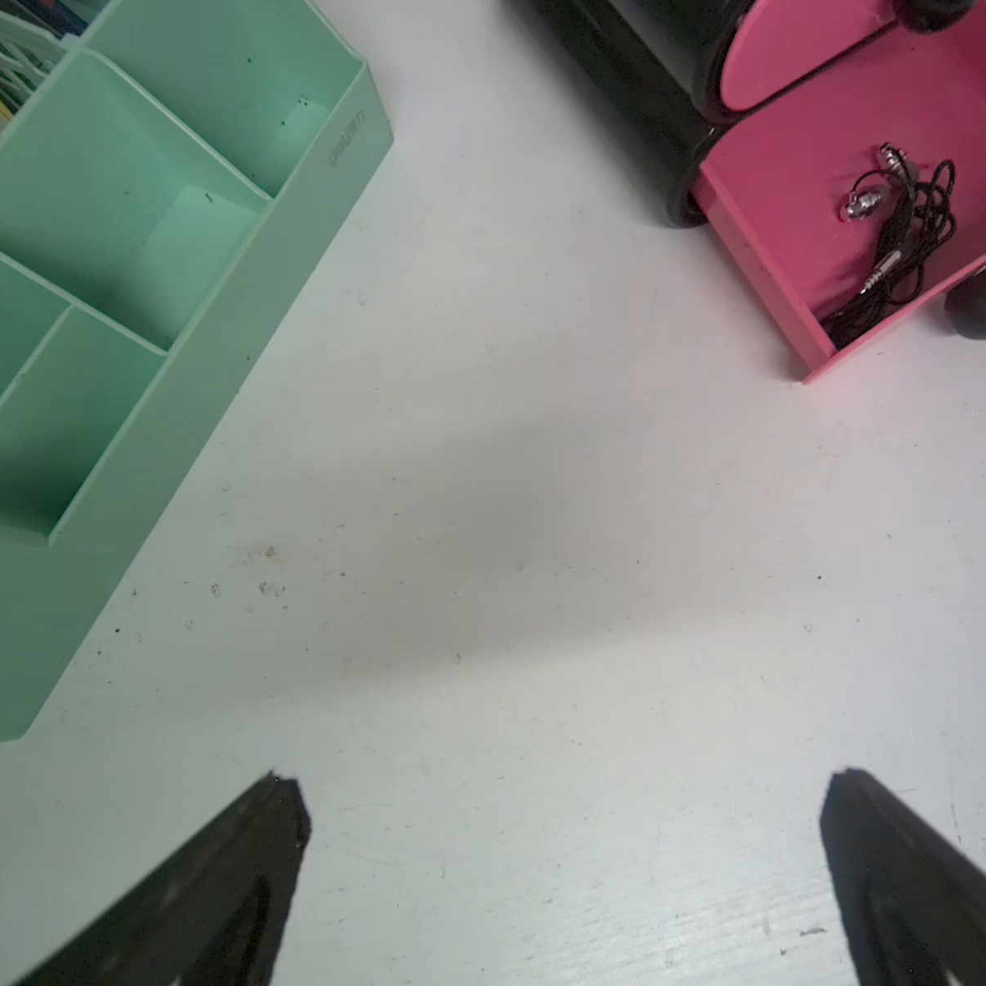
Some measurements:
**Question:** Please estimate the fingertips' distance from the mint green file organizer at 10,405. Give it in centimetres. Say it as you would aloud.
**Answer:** twenty-four centimetres

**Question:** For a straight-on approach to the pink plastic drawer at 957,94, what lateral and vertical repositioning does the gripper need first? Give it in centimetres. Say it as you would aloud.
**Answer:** right: twenty centimetres; up: thirteen centimetres

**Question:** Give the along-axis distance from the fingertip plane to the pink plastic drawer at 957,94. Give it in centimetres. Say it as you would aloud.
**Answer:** twenty-eight centimetres

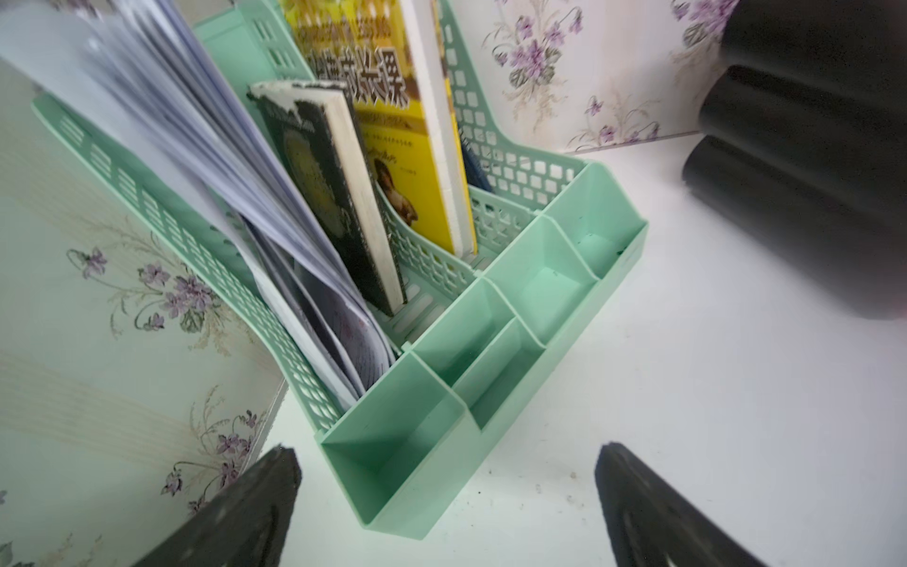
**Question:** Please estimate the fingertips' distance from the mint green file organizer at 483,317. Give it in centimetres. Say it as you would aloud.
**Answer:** eighteen centimetres

